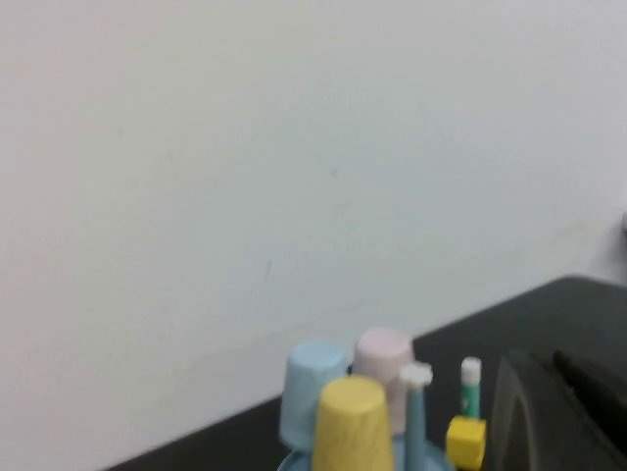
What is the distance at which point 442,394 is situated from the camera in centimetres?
75.6

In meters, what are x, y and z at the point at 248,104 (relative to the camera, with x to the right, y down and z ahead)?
(-0.076, -0.153, 0.670)

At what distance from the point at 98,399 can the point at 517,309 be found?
678 mm

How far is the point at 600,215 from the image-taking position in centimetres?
119.6

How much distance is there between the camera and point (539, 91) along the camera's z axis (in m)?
0.98

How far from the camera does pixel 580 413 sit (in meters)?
0.09

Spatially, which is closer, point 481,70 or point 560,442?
point 560,442

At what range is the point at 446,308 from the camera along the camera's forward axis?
970mm

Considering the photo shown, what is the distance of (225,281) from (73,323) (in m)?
0.17

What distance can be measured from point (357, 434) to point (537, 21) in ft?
2.46

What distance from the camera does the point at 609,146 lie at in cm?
115.4

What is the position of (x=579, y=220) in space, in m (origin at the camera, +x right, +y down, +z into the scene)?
(0.506, -0.040, 1.154)

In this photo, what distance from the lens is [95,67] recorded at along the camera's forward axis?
0.56 metres

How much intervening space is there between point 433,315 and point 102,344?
1.719ft

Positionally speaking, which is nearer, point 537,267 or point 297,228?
point 297,228

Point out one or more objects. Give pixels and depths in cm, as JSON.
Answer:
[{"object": "yellow cup", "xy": [353, 428], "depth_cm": 44.5}]

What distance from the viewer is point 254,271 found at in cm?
72.9

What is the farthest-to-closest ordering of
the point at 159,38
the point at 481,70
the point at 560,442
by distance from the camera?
the point at 481,70
the point at 159,38
the point at 560,442
